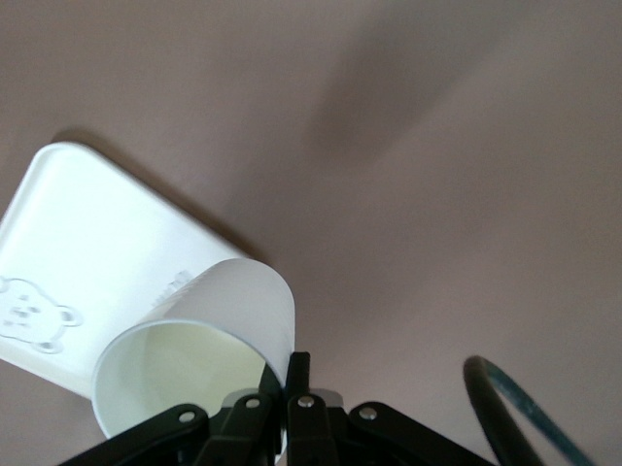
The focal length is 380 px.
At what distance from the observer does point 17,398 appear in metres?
0.434

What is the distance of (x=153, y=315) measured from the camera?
0.478ft

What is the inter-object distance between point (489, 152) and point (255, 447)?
0.900ft

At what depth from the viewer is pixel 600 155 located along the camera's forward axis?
0.942 feet

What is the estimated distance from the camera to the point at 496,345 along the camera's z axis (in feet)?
1.311

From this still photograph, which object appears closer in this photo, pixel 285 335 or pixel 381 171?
pixel 285 335

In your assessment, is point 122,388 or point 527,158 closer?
point 122,388

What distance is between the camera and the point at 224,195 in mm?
320

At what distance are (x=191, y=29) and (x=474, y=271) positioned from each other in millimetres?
307

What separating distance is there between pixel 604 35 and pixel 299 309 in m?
0.323

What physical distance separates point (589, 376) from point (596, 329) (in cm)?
7.6

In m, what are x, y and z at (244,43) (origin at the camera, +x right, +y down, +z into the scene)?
(-0.047, -0.132, 0.258)

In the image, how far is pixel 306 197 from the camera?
12.52 inches

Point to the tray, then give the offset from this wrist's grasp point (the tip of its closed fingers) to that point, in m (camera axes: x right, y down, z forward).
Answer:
(87, 233), offset (-0.195, -0.061, 0.176)

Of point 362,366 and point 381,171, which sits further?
point 362,366

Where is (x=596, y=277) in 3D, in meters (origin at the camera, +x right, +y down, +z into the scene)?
(0.264, 0.040, 0.347)

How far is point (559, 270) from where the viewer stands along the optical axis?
345mm

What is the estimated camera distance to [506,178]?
0.300 m
